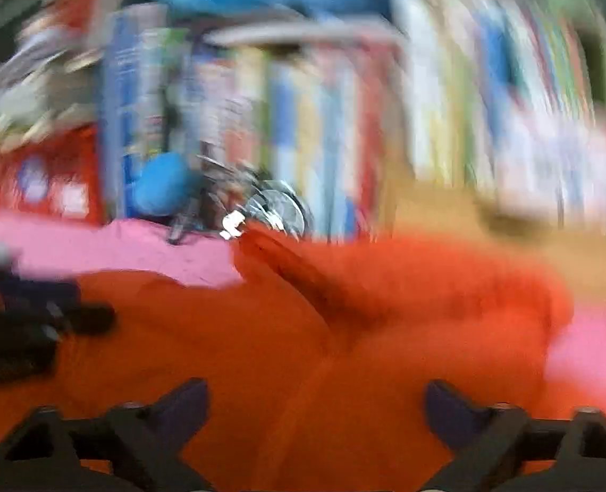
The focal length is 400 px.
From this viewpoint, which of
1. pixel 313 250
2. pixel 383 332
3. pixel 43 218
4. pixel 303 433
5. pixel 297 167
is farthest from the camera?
pixel 43 218

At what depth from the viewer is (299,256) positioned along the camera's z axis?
25.8cm

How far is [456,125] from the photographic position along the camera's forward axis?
0.377 m

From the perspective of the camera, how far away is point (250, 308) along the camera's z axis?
8.79 inches

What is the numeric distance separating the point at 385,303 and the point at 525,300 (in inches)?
3.33

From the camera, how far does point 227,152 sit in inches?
17.57

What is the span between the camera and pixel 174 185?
42.1 cm

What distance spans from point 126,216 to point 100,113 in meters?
0.142

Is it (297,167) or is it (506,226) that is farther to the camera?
(297,167)

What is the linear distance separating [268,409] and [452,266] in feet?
0.487

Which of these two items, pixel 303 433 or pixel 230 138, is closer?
pixel 303 433

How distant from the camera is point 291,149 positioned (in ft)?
1.431

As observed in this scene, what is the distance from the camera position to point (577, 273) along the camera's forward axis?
0.988 feet

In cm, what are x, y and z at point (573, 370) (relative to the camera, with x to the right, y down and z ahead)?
(19.9, 8.6, 23.3)

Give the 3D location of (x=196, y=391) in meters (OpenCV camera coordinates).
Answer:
(-0.033, 0.044, 0.114)

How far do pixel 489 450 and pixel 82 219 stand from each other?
1.833ft

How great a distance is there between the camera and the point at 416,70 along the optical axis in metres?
0.374

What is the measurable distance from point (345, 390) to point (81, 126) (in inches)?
18.34

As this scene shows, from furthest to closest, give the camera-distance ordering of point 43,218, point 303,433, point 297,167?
1. point 43,218
2. point 297,167
3. point 303,433

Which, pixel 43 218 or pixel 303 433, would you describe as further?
pixel 43 218

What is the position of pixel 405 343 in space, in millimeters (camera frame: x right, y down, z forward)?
(51, 47, 188)

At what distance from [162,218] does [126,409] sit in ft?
1.392

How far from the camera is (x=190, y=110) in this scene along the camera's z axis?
1.430 feet
